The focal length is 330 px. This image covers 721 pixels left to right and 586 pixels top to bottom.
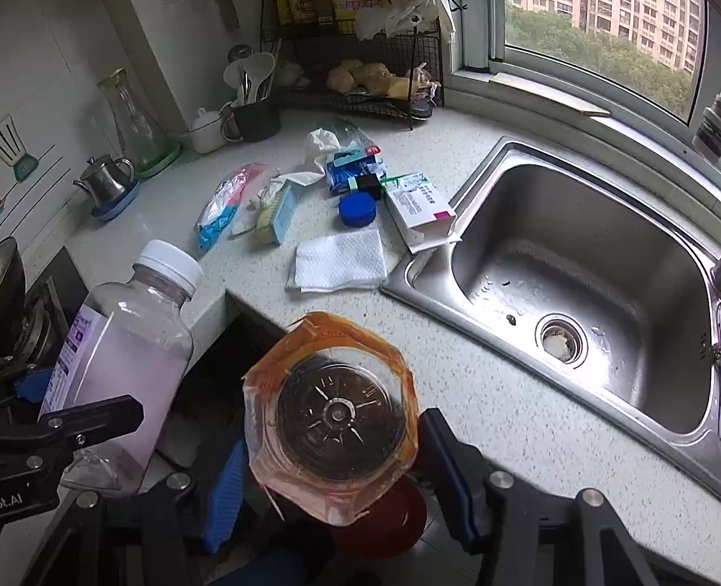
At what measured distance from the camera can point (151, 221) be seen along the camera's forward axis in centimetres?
49.2

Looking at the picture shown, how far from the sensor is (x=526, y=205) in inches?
20.90

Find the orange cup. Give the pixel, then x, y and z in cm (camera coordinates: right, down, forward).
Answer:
[330,422], at (-0.8, 3.6, 8.7)

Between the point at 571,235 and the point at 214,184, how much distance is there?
2.150 ft

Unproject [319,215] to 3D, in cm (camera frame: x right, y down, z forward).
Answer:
(-5.3, -10.3, 42.3)

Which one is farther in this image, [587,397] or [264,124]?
[264,124]

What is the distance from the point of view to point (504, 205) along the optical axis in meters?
0.514

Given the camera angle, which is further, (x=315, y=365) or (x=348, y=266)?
(x=348, y=266)

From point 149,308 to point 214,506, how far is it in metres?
0.111

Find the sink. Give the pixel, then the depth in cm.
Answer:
(580, 287), 54.4 cm

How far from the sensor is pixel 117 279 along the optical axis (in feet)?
1.368

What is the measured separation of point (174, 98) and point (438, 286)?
26.42 inches

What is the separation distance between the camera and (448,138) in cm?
52.3

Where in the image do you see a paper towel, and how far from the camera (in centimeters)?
[341,260], 35.9 centimeters

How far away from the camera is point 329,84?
53.7 cm

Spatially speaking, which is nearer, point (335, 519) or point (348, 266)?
point (335, 519)

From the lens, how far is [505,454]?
0.746 feet

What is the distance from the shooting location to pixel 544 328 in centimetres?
52.0

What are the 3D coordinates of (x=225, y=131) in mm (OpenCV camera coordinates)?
(-265, -338, 573)

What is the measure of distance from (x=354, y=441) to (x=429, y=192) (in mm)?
348
